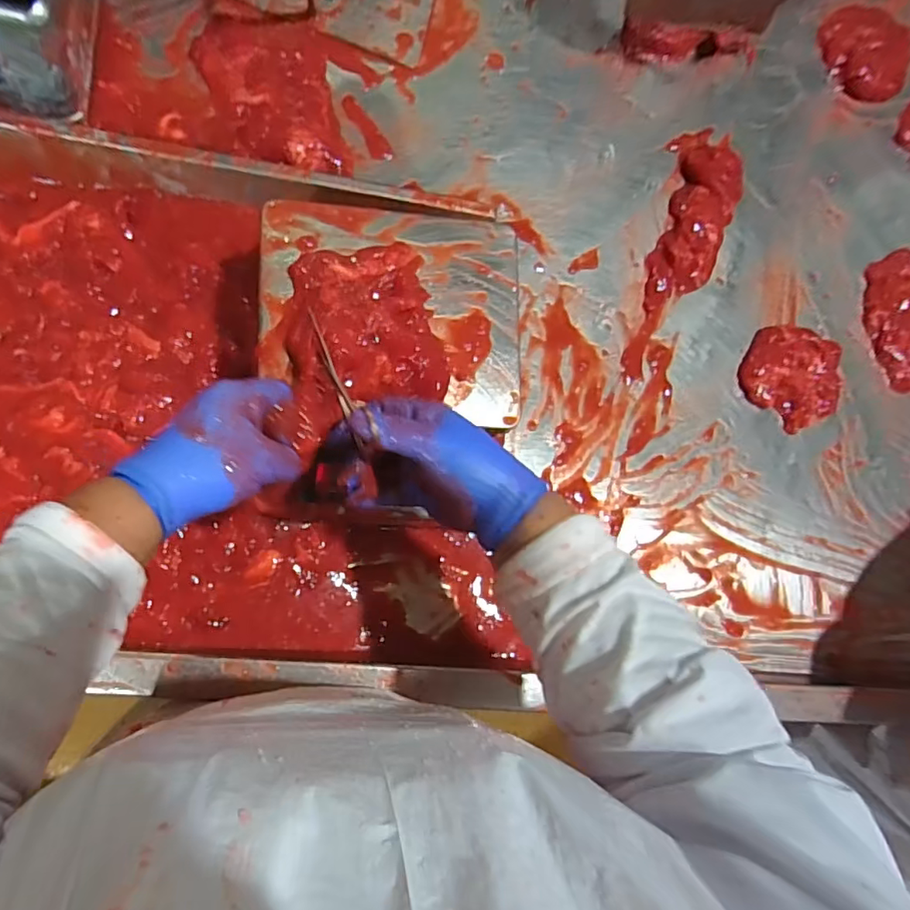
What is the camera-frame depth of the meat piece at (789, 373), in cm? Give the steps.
Edges: (790, 325), (790, 434)
True size across the line of sight ≈ 13.3 cm
Apparent size = 434 − 325 = 109 px
Focal length ≈ 550 px
Depth = focal length × true size ÷ apparent size = 550 × 13.3 ÷ 109 = 67.1 cm
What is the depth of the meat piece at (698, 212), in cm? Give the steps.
Edges: (701, 131), (659, 314)
True size across the line of sight ≈ 22.5 cm
Apparent size = √((701 − 659)² + (314 − 131)²) = 188 px
Depth = focal length × true size ÷ apparent size = 550 × 22.5 ÷ 188 = 65.8 cm
